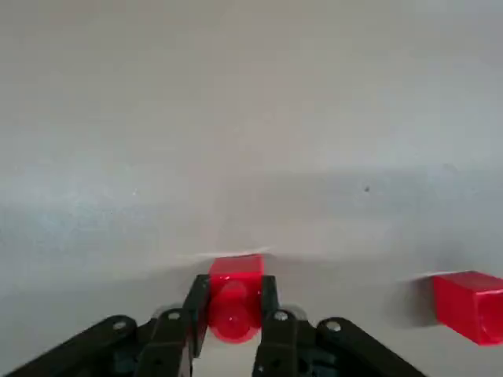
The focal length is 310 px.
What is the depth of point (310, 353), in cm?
9.8
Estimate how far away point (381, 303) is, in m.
0.201
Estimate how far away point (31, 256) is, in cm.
19.4
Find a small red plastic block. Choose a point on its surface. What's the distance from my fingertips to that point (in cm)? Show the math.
Where the fingertips would meet: at (236, 291), depth ≈ 15.6 cm
Small red plastic block: at (468, 298), depth ≈ 17.3 cm
Forward = object depth − fingertip depth = 17.3 − 15.6 = 1.7 cm
Right of the fingertips ≈ 13.2 cm
Down from the fingertips ≈ 1.0 cm
Straight-line distance = √(forward² + right² + down²) = √(1.7² + 13.2² + 1.0²) = 13.3 cm
